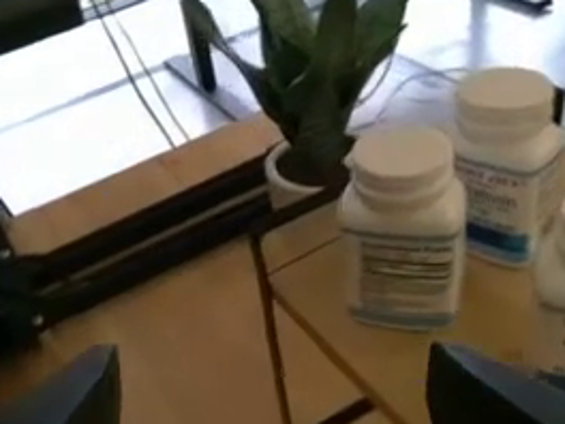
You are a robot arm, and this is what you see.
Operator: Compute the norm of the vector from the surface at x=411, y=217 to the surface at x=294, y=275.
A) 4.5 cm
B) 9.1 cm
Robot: B) 9.1 cm
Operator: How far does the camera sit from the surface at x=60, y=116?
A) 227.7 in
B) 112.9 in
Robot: B) 112.9 in
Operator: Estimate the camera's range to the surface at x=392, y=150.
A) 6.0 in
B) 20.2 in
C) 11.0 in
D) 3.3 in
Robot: C) 11.0 in
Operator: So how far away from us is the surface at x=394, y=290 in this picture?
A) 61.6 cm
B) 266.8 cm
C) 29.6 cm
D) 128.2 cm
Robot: C) 29.6 cm
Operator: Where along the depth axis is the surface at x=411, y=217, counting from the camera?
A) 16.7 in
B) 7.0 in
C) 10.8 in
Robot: C) 10.8 in
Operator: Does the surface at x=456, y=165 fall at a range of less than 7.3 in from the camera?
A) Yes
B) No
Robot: B) No
